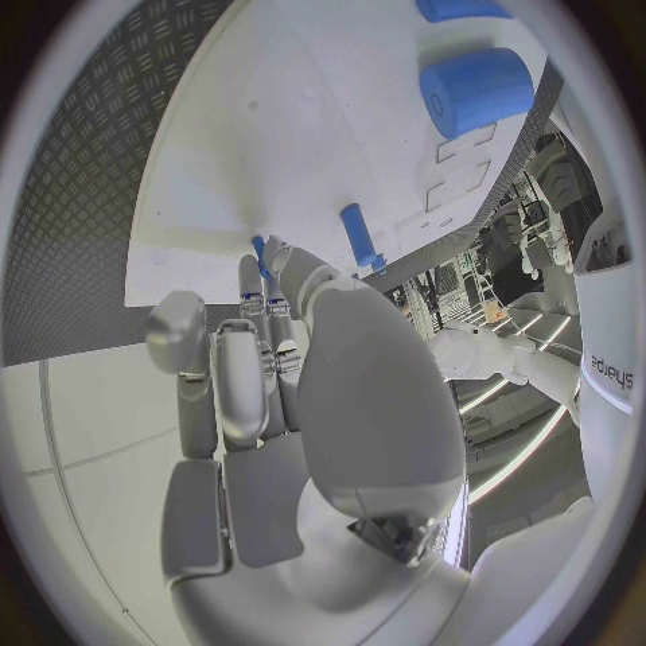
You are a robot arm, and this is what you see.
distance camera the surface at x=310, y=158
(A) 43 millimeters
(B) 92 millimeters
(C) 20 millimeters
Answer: B
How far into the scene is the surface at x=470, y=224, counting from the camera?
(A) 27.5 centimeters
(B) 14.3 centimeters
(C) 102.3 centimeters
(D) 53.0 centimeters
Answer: A
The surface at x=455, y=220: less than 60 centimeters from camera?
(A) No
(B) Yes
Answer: B
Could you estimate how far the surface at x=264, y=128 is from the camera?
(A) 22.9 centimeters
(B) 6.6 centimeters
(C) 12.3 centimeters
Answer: B
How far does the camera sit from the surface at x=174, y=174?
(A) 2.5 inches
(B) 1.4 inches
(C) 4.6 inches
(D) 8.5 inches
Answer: A
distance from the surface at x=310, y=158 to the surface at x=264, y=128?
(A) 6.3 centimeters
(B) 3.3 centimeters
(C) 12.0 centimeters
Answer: B
